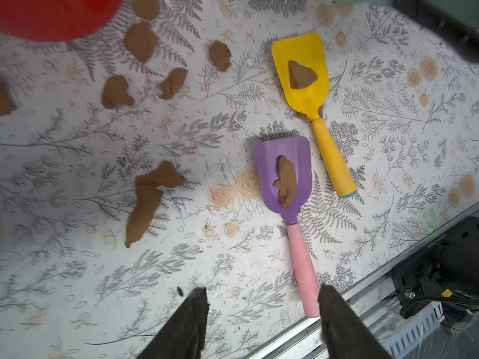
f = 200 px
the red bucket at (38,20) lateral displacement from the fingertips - Left by 19.0 cm
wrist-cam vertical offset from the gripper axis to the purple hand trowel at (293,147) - Up by 0.7 cm
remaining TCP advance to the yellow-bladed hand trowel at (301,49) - 24.4 cm
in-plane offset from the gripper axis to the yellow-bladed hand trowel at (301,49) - Right by 5.4 cm, up by 11.2 cm
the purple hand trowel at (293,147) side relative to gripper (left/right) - Right
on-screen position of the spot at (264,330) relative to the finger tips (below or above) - Below
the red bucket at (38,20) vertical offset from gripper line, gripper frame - Up by 12.4 cm
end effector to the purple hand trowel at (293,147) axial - 18.2 cm
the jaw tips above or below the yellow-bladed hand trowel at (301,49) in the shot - Below
